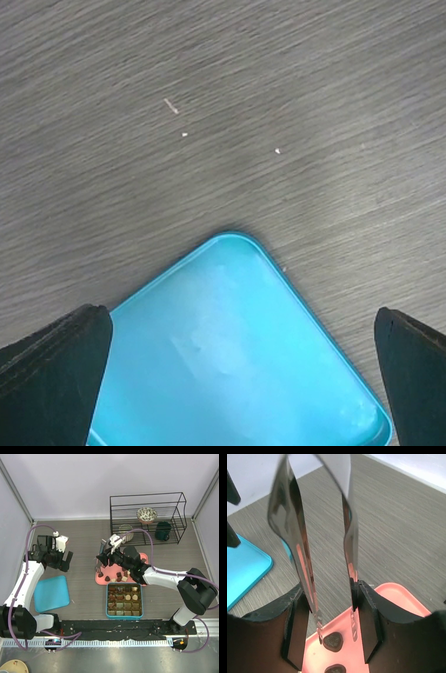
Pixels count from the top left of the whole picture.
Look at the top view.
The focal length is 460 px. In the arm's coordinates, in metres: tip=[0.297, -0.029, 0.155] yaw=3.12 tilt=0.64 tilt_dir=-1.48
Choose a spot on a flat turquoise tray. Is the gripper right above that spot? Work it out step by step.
Flat turquoise tray: pixel (239, 398)
Going straight down, the gripper lands at: (261, 234)
Offset right in the picture ≈ -0.015 m
Offset up in the picture ≈ -0.115 m
Picture right, in the arm's axes = (cos(yaw), sin(yaw)) = (cos(3.12), sin(3.12)) = (-1.000, 0.022)
Picture up, in the arm's axes = (-sin(yaw), cos(yaw)) = (-0.022, -1.000)
Move = offset right × picture right + offset up × picture up = -0.015 × (-1.000, 0.022) + (-0.115) × (-0.022, -1.000) = (0.018, 0.115) m
New position = tip + move = (0.297, -0.029) + (0.018, 0.115) = (0.315, 0.086) m
Length of the move = √(0.018² + 0.115²) = 0.116 m
Lined up (within 0.02 m)? 0.116 ≥ 0.02, so no
